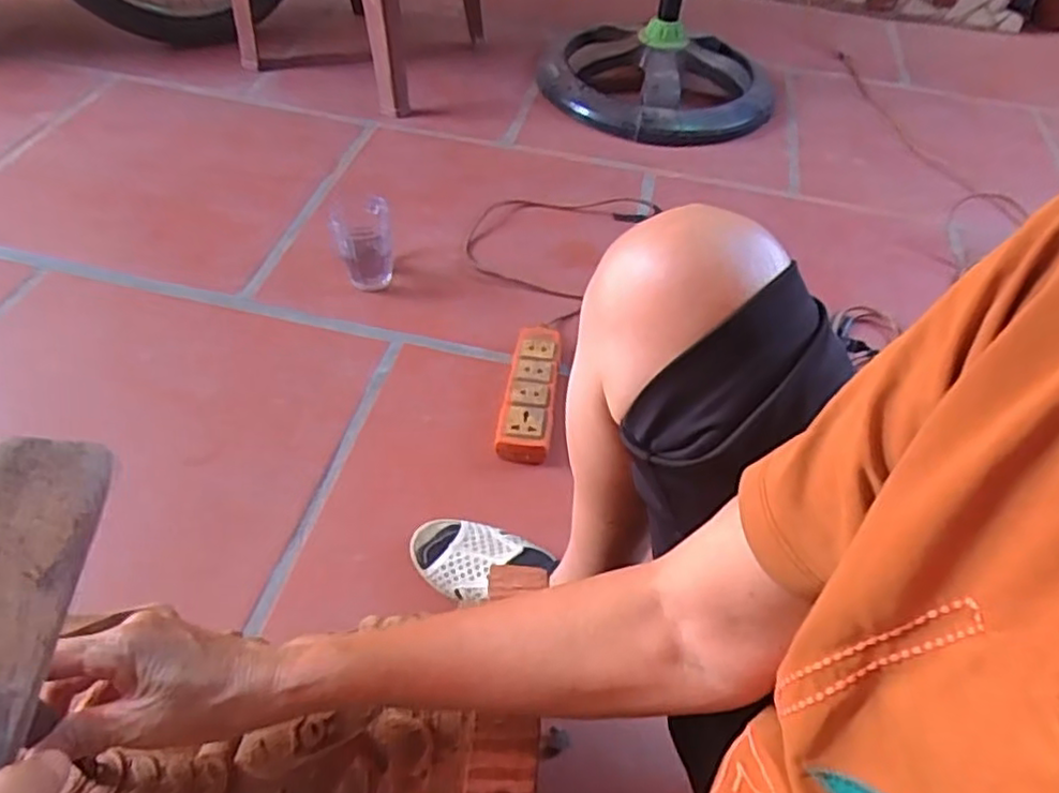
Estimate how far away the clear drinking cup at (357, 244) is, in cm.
97.4
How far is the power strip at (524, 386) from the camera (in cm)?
87.1
